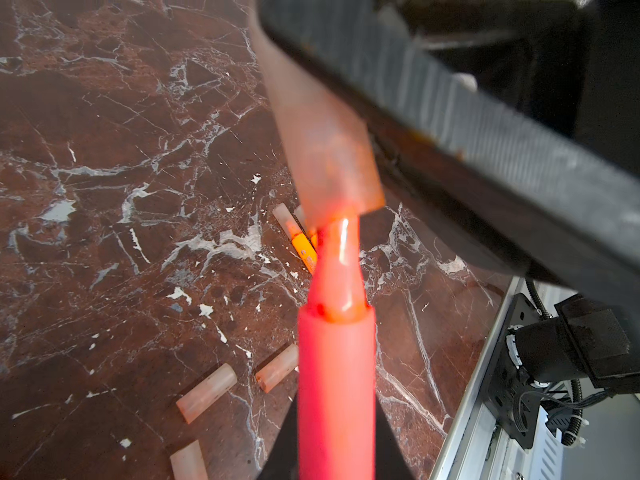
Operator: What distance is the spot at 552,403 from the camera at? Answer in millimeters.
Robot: Roughly 316 millimeters.
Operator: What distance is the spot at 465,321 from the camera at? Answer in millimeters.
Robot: Roughly 333 millimeters.
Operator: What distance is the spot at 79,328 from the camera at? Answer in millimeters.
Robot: Roughly 185 millimeters.
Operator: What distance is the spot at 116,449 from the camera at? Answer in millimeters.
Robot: Roughly 165 millimeters.
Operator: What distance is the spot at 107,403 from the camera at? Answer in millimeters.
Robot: Roughly 173 millimeters.
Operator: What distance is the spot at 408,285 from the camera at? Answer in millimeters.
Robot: Roughly 322 millimeters.
